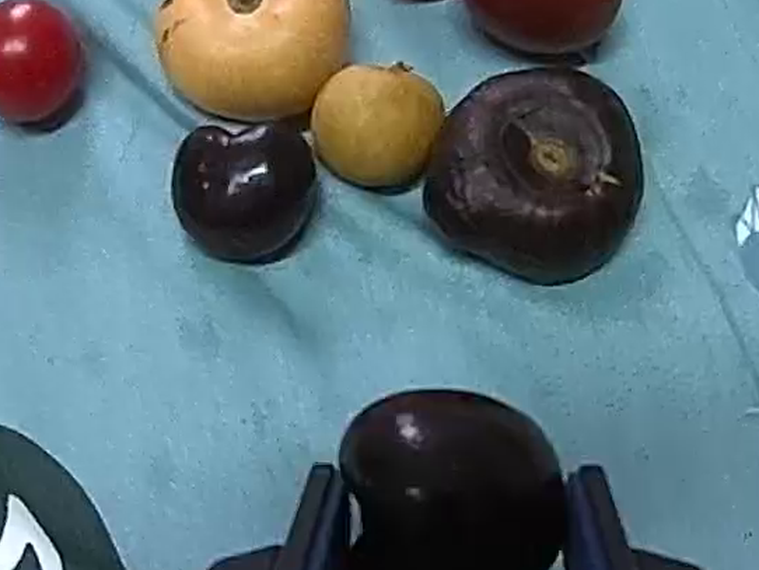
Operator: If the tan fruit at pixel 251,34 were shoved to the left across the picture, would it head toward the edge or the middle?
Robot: The edge
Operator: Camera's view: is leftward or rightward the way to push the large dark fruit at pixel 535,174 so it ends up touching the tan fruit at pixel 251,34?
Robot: Leftward
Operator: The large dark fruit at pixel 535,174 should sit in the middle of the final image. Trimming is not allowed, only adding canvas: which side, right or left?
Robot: Right
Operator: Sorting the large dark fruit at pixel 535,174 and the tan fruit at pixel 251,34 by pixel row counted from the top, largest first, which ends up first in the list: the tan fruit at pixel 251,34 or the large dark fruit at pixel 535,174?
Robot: The large dark fruit
